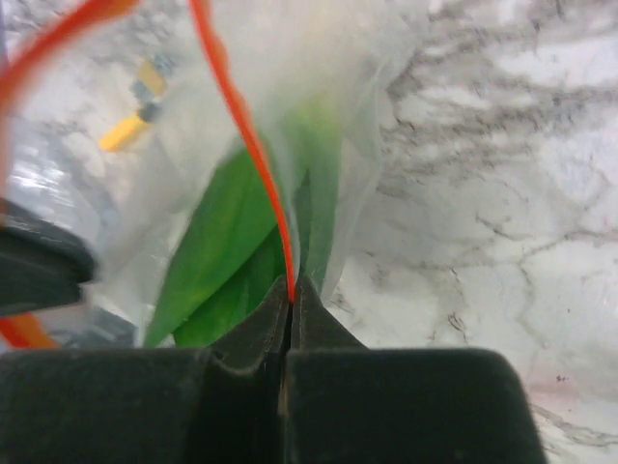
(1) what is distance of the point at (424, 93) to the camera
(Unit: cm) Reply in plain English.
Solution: The point at (424, 93) appears at a camera distance of 24.8 centimeters.
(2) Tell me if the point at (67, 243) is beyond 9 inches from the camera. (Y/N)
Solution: N
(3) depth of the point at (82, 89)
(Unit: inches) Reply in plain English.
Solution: The point at (82, 89) has a depth from the camera of 17.1 inches.
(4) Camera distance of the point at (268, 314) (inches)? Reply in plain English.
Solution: Measured from the camera, the point at (268, 314) is 4.0 inches away.
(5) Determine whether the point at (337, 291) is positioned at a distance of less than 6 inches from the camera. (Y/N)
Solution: N
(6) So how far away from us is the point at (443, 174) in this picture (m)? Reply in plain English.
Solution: The point at (443, 174) sits 0.250 meters from the camera.
